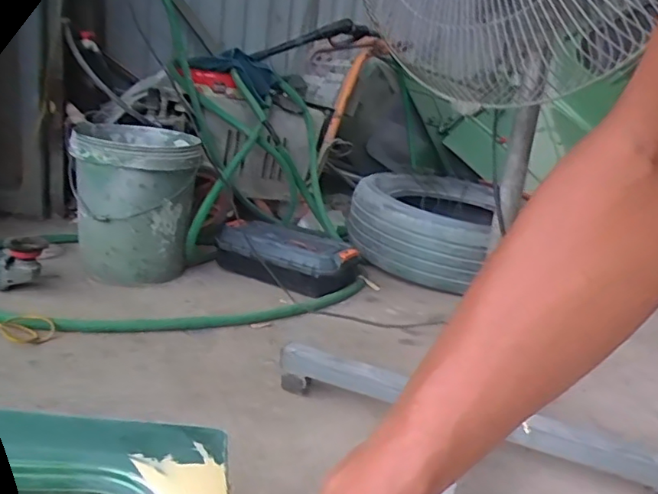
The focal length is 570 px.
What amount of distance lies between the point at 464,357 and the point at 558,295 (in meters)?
0.053

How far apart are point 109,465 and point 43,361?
0.606 meters

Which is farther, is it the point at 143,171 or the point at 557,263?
the point at 143,171

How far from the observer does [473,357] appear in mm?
274

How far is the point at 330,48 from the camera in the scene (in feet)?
7.091

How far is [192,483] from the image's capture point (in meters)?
0.500

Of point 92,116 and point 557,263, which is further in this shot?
point 92,116

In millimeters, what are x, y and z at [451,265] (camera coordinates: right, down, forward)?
(333, 51, 1566)

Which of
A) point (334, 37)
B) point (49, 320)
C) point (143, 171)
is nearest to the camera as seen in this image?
point (49, 320)

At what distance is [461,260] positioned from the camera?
1566mm

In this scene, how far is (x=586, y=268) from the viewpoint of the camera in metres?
0.267

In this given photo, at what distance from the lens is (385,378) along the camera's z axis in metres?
0.975

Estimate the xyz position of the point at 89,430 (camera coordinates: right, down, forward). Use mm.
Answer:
(-222, 170, 530)

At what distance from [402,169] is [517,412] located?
1.775 m

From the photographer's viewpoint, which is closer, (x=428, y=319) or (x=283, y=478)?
(x=283, y=478)

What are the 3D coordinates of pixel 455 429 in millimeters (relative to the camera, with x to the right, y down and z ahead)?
(58, 84, 263)

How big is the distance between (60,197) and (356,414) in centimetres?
134.1

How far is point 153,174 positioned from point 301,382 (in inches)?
24.19

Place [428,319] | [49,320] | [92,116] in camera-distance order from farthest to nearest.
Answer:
[92,116] → [428,319] → [49,320]

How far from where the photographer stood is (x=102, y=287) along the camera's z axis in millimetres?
1353

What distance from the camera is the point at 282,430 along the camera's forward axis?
94.0 cm

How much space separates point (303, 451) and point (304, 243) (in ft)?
2.354

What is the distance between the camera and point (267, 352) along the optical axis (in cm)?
116.8
